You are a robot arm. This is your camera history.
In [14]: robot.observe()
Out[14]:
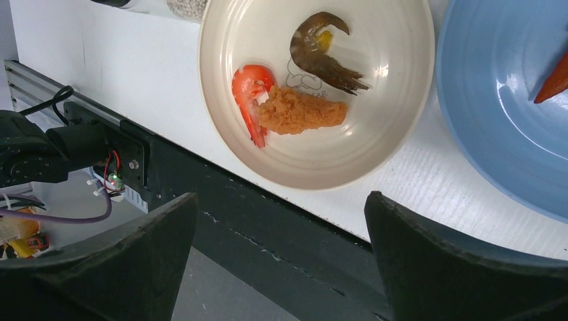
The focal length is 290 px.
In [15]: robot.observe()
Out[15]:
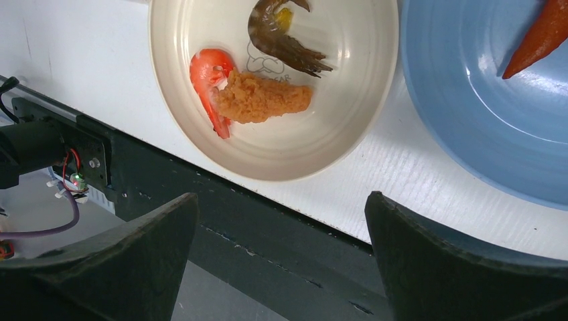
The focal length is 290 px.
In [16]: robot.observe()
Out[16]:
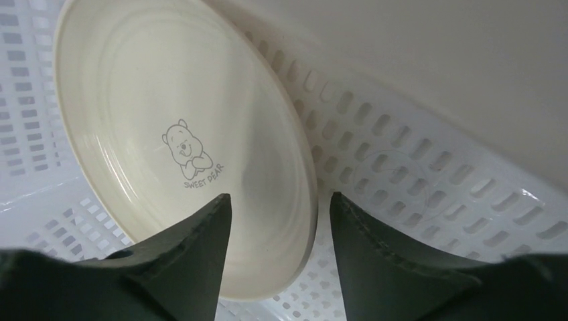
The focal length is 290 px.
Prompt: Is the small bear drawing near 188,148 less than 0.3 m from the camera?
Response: yes

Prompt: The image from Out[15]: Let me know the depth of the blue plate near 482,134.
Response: ~0.174 m

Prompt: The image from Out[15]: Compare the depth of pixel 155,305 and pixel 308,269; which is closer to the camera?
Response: pixel 155,305

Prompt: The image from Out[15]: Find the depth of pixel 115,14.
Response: ~0.283 m

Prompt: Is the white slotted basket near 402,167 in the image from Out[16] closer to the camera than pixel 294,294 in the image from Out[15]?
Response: yes

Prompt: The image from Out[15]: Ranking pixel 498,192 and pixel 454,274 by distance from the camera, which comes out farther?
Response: pixel 498,192

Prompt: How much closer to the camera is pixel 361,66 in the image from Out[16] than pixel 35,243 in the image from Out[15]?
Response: 0.451 m

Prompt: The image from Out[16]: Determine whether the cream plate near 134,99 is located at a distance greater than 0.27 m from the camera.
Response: no

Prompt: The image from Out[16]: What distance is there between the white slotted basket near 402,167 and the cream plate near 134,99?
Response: ~0.175 m

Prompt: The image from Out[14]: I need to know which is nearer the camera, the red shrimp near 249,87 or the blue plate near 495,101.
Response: the blue plate

